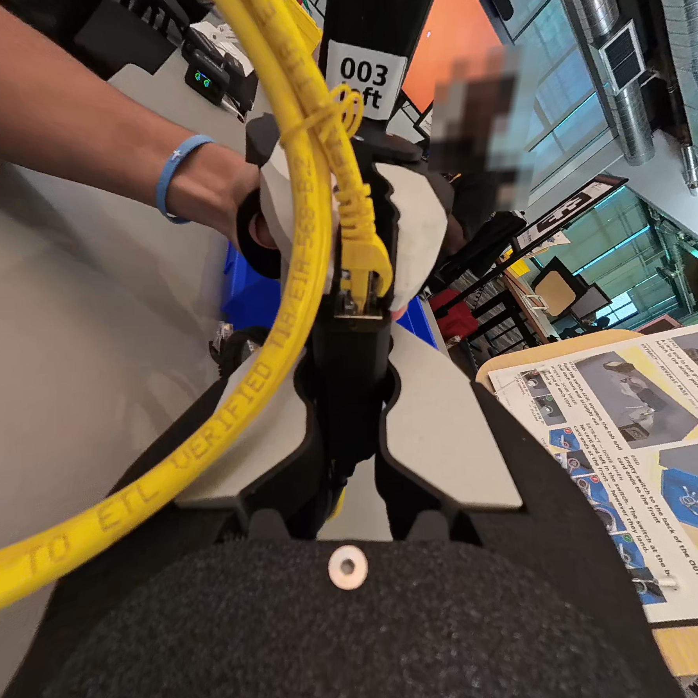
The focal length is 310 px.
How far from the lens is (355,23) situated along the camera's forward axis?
0.144 metres

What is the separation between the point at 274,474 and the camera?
6.6 cm

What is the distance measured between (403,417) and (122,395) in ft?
0.851

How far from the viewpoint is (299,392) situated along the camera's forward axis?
88 mm

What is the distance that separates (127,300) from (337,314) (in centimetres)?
29.9

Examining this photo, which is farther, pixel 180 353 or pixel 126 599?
pixel 180 353

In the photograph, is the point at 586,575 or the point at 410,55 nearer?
the point at 586,575

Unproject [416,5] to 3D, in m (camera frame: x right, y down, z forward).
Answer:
(0.029, -0.149, 0.138)

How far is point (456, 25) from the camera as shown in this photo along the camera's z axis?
2.895 metres

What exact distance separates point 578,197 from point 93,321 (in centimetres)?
125.9

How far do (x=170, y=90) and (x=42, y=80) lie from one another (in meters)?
0.509

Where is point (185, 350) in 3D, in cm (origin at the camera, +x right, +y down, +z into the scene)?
(-16.0, 0.3, 30.8)

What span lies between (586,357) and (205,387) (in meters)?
0.483

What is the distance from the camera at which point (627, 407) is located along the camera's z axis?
0.379 meters

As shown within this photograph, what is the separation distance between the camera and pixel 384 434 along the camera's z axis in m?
0.076

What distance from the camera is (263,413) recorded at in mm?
82

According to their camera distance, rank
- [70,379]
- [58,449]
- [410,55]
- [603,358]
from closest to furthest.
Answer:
[410,55] < [58,449] < [70,379] < [603,358]

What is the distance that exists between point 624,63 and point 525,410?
565.6 centimetres

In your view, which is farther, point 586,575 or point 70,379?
point 70,379

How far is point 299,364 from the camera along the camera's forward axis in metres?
0.099

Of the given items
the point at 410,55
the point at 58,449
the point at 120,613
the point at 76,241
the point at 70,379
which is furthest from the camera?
the point at 76,241

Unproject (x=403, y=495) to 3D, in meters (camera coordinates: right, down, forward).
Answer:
(0.012, 0.033, 0.070)

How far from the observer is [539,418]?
0.403m
